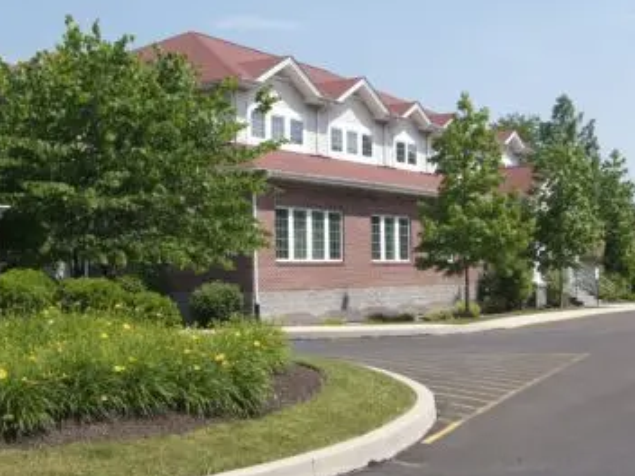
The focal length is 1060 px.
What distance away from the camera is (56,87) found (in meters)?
17.9

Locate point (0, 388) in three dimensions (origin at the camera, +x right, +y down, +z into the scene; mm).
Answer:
(-2459, 1172, 8074)

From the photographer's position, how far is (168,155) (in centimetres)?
1762

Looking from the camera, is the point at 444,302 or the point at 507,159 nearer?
the point at 444,302

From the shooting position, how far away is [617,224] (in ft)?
166

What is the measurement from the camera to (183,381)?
30.6ft

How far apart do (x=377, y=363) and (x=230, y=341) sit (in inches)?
261

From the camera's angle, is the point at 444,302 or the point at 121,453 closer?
the point at 121,453

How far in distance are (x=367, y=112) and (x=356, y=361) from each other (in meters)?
21.6

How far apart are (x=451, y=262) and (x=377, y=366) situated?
55.6ft

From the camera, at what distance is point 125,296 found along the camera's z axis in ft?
43.9

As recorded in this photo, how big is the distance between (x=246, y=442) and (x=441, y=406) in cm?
416

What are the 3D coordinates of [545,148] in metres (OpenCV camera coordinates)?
(8.83, -3.47, 41.66)

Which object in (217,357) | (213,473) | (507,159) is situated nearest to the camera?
(213,473)

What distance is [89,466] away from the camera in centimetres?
751

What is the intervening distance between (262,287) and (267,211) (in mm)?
2142

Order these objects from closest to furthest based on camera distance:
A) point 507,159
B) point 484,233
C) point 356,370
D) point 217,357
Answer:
point 217,357 → point 356,370 → point 484,233 → point 507,159

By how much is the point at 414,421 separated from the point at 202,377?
2.17m

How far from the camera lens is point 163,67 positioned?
65.7 ft

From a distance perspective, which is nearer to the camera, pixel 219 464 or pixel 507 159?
pixel 219 464

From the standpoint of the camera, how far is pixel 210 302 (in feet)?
87.7

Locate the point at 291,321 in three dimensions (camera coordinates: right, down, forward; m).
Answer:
(-0.74, 2.36, 29.76)

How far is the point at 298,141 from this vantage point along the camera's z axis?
3400 centimetres
